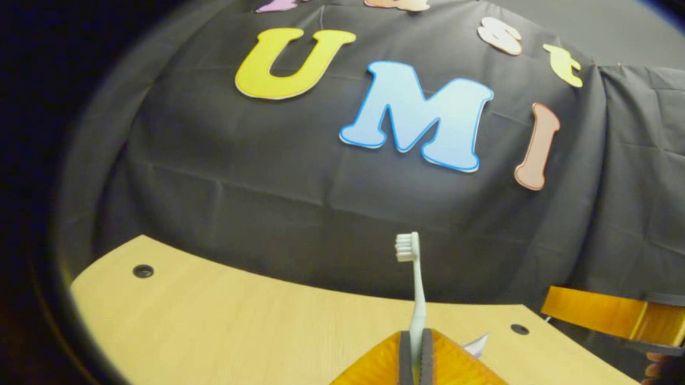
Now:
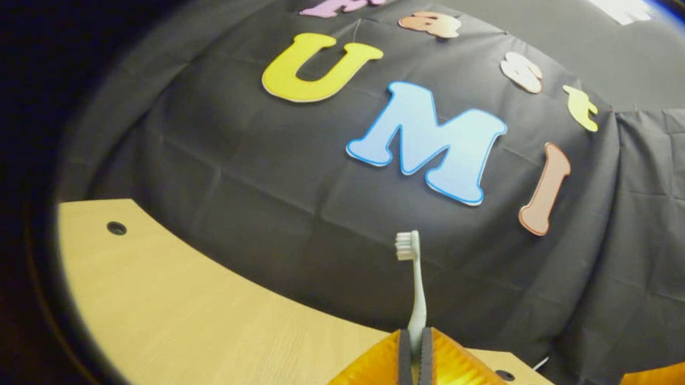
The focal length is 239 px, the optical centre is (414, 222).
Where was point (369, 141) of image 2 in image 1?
[360, 126]
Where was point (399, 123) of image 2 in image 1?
[386, 102]
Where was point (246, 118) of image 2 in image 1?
[232, 125]
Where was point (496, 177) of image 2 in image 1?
[489, 142]
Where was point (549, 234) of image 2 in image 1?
[546, 188]
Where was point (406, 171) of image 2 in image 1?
[402, 148]
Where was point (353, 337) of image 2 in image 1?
[382, 313]
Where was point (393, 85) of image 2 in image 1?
[372, 66]
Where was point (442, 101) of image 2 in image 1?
[425, 75]
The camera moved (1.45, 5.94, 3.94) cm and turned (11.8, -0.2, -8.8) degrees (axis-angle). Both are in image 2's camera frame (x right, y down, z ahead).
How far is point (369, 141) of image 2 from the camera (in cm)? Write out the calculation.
Same point in image 1: (360, 126)
Lens distortion: too large to triangulate
Depth ~ 62.7 cm
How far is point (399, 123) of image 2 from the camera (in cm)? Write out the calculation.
Same point in image 1: (386, 102)
Lens distortion: too large to triangulate
Depth ~ 64.5 cm
